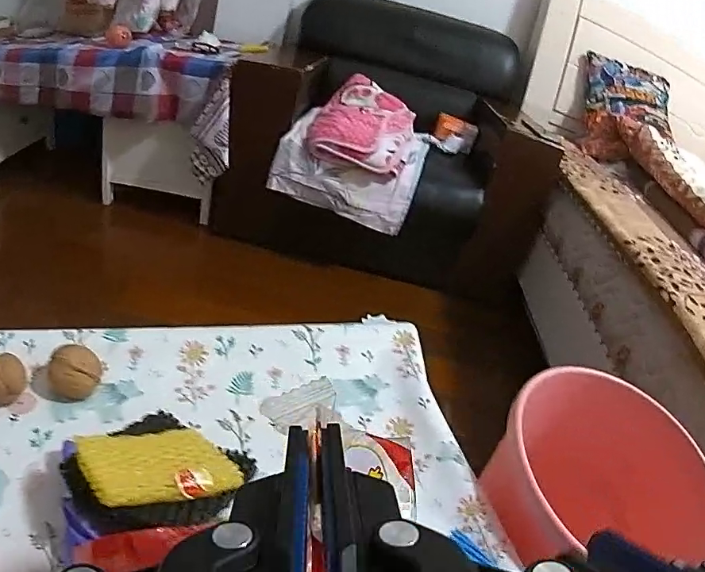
Quick one: depth of the small orange-red scrap at (194, 483)?
[A] 0.2 m
[B] 0.3 m
[A]
What depth would a depth sensor at the camera report for the point at (641, 138)?
[A] 1.3 m
[B] 2.7 m
[A]
I want to know how far the point at (171, 287) is from the camera.
[A] 1.2 m
[B] 0.9 m
[C] 1.7 m
[A]
How far are the red packet at (130, 550) and the point at (641, 138) from each other?
[A] 0.6 m
[B] 1.6 m
[C] 1.0 m
[D] 0.4 m
[B]
What's the spatial distance between the small orange-red scrap at (194, 483) and the point at (118, 51)?
[A] 1.4 m
[B] 0.6 m
[C] 2.1 m
[D] 0.9 m
[A]
Quick one: the red packet at (130, 550) nearer the lens than the point at (561, 211)?
[A] Yes
[B] No
[A]
Kindly provide the distance between the point at (82, 119) and the point at (183, 63).
[A] 1.3 m
[B] 0.8 m
[B]
What's the depth of the point at (183, 63) in this frame?
[A] 1.2 m
[B] 2.1 m
[A]
